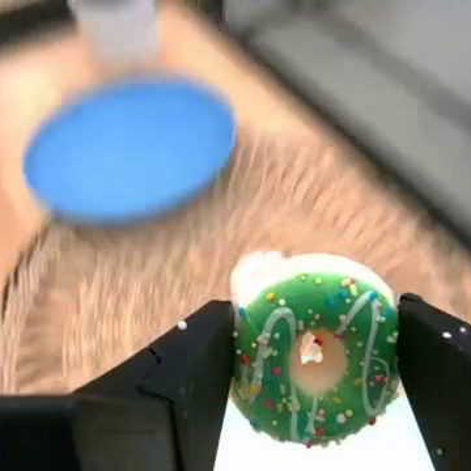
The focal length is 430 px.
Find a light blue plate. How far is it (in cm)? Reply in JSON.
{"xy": [130, 152], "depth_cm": 41.6}
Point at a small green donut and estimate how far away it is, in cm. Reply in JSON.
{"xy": [313, 298], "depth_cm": 9.2}
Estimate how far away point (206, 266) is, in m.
0.353
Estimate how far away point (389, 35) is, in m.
2.046
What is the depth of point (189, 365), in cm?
6.6
